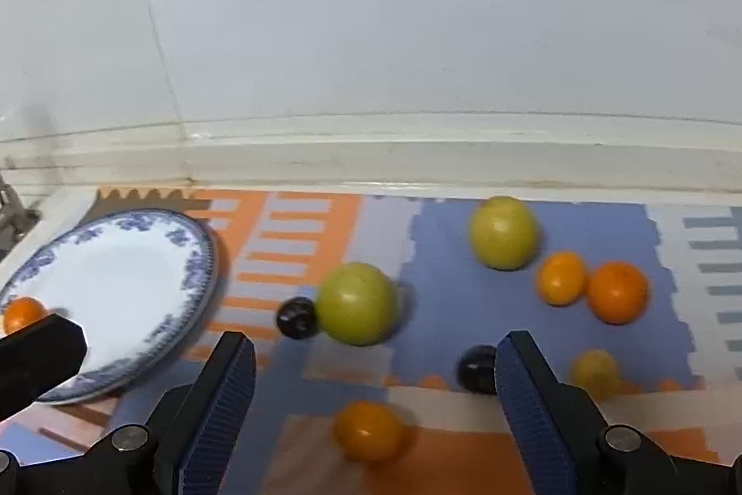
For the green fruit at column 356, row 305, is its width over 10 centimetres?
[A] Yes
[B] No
B
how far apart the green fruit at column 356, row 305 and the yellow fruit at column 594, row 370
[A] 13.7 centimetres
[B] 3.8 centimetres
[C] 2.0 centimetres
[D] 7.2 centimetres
A
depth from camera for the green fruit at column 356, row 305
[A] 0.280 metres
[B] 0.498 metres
A
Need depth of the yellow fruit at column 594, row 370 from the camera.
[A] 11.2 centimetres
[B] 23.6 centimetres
B
